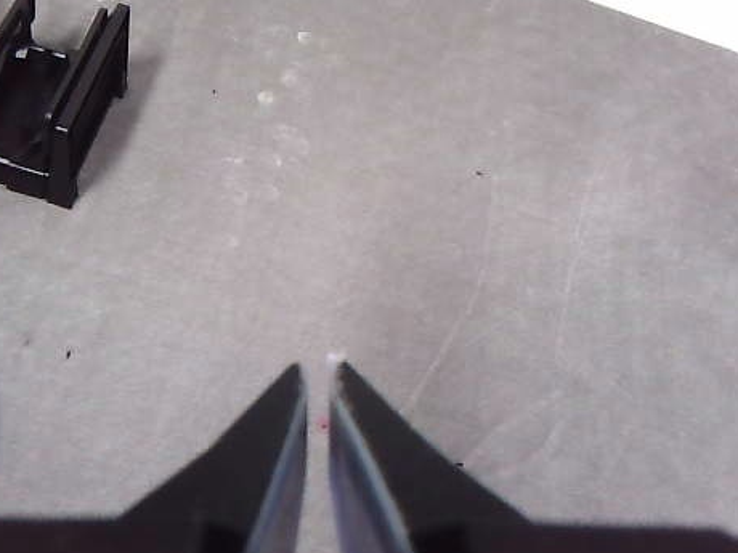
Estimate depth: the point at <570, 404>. 51.9 cm.
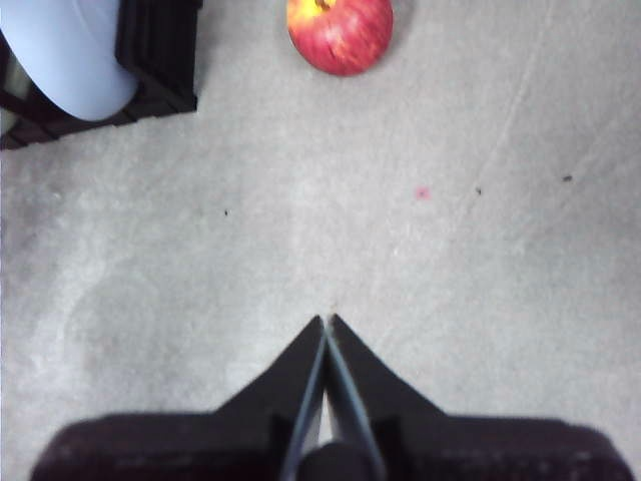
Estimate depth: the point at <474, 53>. 32.7 cm.
